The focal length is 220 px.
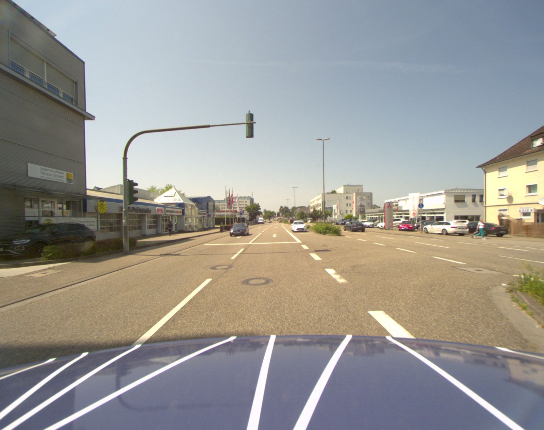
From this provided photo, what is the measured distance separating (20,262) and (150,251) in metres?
4.99

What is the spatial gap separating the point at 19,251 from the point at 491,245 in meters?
26.6

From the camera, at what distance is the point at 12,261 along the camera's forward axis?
33.7ft

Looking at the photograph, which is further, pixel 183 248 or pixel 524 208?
pixel 524 208

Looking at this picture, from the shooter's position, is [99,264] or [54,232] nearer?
[99,264]

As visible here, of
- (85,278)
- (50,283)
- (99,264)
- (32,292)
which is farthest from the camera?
(99,264)

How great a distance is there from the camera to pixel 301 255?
10.2 m

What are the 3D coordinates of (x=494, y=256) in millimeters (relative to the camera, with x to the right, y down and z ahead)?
(10376, 1929, 10366)

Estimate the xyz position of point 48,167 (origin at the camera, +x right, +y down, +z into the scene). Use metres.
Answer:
(-14.64, -3.09, 14.91)

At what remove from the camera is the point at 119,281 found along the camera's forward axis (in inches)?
259

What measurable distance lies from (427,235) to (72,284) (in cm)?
2699

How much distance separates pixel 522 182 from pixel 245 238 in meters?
34.5

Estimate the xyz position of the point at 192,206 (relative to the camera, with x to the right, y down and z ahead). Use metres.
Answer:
(-13.71, -1.40, 39.03)

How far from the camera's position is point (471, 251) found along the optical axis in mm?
11969

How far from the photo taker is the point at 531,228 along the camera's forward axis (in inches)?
862

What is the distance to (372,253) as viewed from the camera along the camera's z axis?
34.3 feet

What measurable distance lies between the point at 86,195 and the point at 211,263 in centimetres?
1529

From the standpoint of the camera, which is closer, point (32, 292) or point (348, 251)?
point (32, 292)

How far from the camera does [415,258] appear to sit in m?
9.34

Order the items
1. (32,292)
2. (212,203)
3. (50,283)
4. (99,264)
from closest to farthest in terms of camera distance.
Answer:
(32,292) < (50,283) < (99,264) < (212,203)

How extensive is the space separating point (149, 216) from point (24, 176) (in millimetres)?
16218

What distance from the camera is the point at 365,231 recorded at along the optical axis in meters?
29.5

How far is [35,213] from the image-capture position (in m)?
14.3
